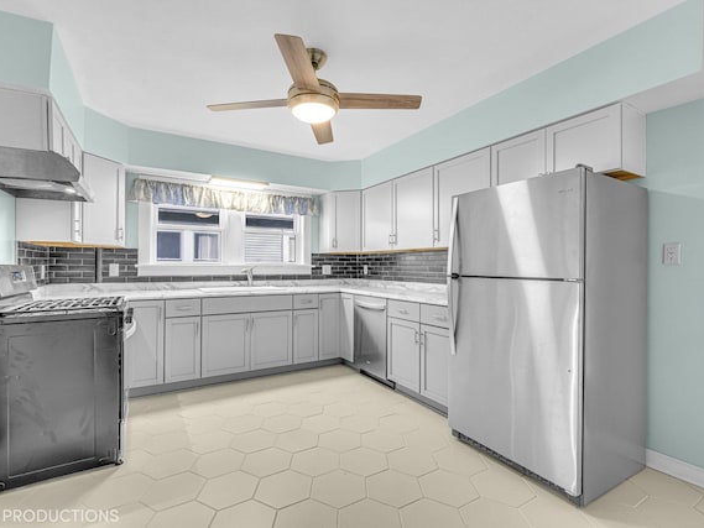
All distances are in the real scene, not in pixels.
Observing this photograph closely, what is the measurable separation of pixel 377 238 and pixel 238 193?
5.52 ft

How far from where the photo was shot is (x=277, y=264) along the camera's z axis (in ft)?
15.1

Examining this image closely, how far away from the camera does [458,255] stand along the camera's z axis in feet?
8.08

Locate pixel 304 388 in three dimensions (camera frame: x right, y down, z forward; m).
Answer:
(-0.44, 1.16, 3.47)

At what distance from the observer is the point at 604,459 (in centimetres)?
193

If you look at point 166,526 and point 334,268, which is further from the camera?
point 334,268

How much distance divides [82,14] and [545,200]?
2.59 metres

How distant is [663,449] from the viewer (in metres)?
2.19

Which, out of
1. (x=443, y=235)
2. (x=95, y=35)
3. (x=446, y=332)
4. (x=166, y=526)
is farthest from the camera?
(x=443, y=235)

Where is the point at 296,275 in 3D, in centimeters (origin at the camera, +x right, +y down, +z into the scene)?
(-70, 14, 471)

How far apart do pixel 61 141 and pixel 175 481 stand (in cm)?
208

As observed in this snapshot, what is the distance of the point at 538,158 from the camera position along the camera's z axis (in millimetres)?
2548

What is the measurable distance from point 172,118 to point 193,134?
389 millimetres

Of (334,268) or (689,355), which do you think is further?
(334,268)

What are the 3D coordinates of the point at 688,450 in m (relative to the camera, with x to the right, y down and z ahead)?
(1.88, 1.04, 2.09)

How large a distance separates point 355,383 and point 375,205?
6.48 feet

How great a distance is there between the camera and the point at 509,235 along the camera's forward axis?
2.14 m

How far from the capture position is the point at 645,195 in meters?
2.25

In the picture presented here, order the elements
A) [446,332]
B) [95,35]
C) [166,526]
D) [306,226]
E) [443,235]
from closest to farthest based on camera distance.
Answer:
[166,526], [95,35], [446,332], [443,235], [306,226]

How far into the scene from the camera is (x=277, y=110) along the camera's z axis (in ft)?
10.2

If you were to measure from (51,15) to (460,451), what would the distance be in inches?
133

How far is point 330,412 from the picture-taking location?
2.94m

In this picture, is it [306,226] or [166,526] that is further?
[306,226]
